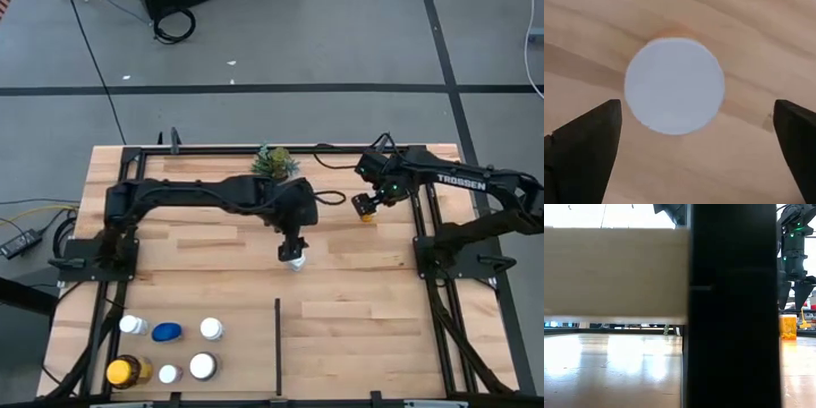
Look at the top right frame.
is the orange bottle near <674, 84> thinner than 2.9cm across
no
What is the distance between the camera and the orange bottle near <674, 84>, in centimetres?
12
